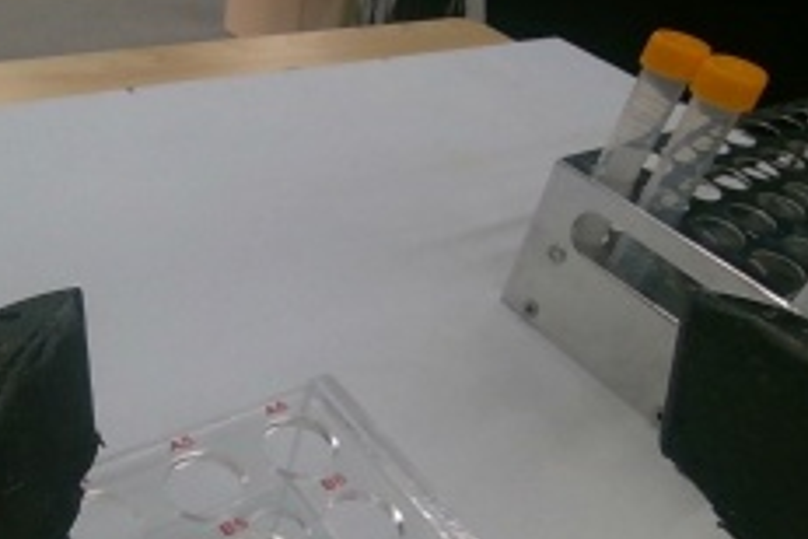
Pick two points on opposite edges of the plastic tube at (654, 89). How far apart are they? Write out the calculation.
True size ≈ 5.8 cm
Edges: (603, 184), (684, 37)
Size in the image = √((684 - 603)² + (184 - 37)²) = 168 px
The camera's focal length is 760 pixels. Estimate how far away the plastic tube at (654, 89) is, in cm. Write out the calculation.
Depth = focal length × true size / size in the image = 760 × 5.8 / 168 = 26.2 cm
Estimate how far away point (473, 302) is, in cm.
34.5
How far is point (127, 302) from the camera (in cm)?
30.9
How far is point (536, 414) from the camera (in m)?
0.296
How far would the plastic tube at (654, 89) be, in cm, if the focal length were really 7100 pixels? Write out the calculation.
Depth = focal length × true size / size in the image = 7100 × 5.8 / 168 = 245.1 cm
